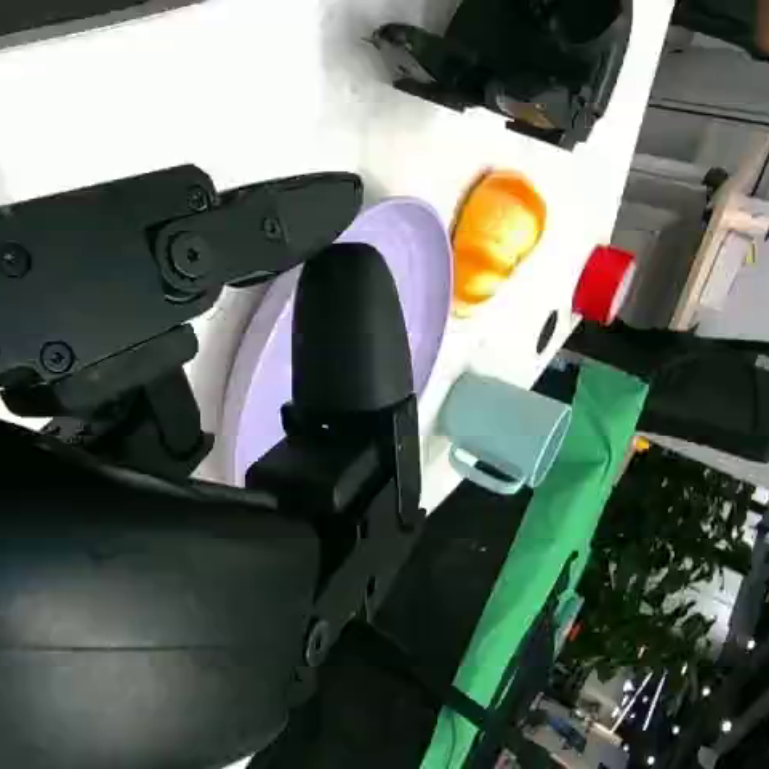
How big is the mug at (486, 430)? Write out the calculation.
Real size ≈ 11.4 cm
Opposite edges: (440, 412), (555, 458)
Apparent size = sqrt((555 - 440)^2 + (458 - 412)^2) = 124 px
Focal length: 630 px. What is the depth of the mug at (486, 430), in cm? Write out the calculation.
Depth = focal length * real size / apparent size = 630 * 11.4 / 124 = 57.9 cm
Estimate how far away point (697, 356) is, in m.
1.421
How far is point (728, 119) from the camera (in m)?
2.089
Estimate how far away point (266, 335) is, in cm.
26.3
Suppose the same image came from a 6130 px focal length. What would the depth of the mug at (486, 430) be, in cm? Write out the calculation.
Depth = focal length * real size / apparent size = 6130 * 11.4 / 124 = 563.6 cm
